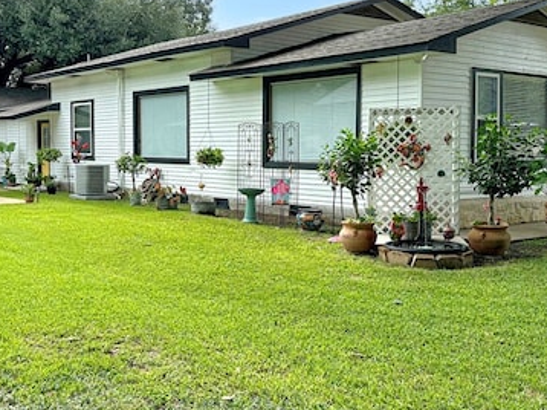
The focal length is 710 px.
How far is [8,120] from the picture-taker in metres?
20.0

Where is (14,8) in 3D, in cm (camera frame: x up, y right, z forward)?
(721, -951, 2581)

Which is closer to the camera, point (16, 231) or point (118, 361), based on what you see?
point (118, 361)

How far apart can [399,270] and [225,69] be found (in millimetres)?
6336

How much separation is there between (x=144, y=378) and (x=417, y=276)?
12.8 feet

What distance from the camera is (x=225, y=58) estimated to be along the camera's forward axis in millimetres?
13528

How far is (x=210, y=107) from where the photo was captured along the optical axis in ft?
45.2

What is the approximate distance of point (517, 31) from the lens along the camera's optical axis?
11.6 metres

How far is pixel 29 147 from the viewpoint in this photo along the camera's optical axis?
2000 cm

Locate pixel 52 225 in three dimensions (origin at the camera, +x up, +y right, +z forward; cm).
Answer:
(-31, -333, 1055)

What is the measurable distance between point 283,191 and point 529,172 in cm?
386

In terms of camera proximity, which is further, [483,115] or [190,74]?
[190,74]

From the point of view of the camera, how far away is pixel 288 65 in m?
11.1

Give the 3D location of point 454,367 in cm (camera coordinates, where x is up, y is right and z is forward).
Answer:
(-93, 103, 411)

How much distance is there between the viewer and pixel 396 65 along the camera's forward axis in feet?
34.0

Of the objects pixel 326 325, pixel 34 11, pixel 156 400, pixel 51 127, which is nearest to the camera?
pixel 156 400

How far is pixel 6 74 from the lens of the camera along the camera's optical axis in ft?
95.8

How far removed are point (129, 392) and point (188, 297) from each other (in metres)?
2.23

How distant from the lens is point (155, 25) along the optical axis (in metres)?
27.7

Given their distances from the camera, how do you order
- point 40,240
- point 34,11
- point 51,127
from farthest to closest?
1. point 34,11
2. point 51,127
3. point 40,240

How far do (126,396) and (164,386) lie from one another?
236 mm

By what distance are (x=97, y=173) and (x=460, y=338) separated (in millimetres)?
12337
